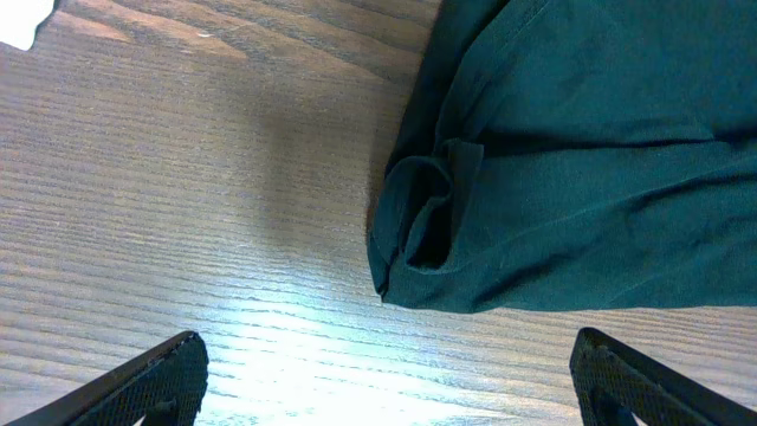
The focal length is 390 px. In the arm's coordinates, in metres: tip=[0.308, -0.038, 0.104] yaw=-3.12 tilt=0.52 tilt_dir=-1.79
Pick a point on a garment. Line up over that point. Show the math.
Garment: at (569, 197)
Where the gripper would land: (350, 285)
Gap right in the picture: about 0.119 m
Gap up in the picture: about 0.049 m
Picture right, in the arm's axes = (cos(yaw), sin(yaw)) = (cos(-3.12), sin(-3.12)) = (-1.000, -0.022)
Picture up, in the arm's axes = (-sin(yaw), cos(yaw)) = (0.022, -1.000)
Move = gap right * picture right + gap up * picture up = 0.119 * (-1.000, -0.022) + 0.049 * (0.022, -1.000) = (-0.118, -0.052) m
New position = tip + move = (0.308, -0.038) + (-0.118, -0.052) = (0.190, -0.090) m
Length of the move = sqrt((-0.118)^2 + (-0.052)^2) = 0.129 m
Lined up before the move (within 0.02 m)? 0.129 >= 0.02, so no
